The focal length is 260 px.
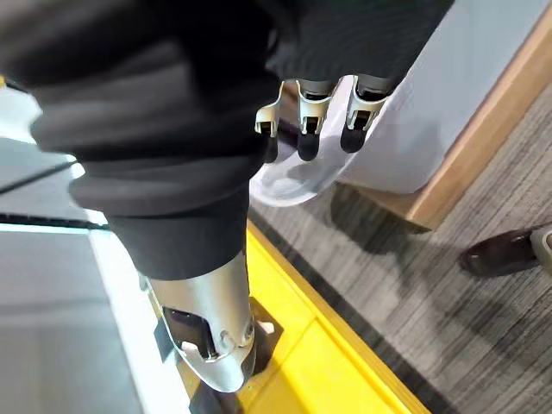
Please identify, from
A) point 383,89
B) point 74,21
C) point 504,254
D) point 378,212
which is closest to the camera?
point 74,21

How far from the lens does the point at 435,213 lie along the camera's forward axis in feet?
1.498

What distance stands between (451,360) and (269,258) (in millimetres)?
390

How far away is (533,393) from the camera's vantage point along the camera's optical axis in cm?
40.9

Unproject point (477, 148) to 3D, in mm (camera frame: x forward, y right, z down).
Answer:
(398, 315, -104)

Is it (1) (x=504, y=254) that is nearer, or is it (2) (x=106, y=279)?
(1) (x=504, y=254)

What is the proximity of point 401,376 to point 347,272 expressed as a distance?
0.232 m

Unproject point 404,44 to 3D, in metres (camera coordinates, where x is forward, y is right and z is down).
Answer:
(0.060, 0.031, -0.040)

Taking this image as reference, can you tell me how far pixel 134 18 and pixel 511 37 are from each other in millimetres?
432

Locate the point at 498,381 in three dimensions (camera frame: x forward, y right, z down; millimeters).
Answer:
(441, 391, 282)

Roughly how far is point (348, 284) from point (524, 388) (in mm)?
335

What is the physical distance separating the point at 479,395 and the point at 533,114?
500mm

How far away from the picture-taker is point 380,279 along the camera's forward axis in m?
0.587

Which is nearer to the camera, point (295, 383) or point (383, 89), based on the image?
point (383, 89)

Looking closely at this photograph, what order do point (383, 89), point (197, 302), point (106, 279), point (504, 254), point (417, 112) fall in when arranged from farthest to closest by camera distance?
point (106, 279)
point (504, 254)
point (417, 112)
point (383, 89)
point (197, 302)

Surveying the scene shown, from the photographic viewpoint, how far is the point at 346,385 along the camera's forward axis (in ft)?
1.323

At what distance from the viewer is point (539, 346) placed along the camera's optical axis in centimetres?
41.3

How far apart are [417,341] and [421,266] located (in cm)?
15.2

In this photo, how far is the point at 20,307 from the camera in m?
0.883

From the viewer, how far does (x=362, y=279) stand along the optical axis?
2.013 feet

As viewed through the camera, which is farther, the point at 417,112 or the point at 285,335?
the point at 285,335

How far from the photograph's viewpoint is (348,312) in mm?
627

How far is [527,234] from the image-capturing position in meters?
0.429
